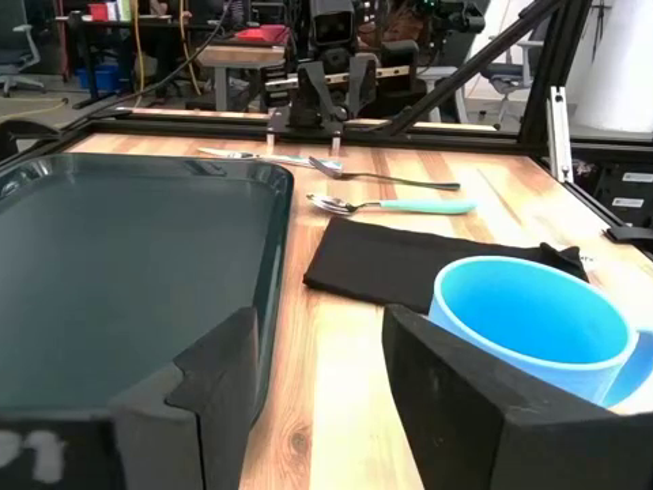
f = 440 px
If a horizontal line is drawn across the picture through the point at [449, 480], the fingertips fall above it.
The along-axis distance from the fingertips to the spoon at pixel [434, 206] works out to 39.1 centimetres.
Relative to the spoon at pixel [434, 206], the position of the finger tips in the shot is lower.
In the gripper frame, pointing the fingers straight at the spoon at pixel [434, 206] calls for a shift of 15.9 centimetres right and 7.0 centimetres down.
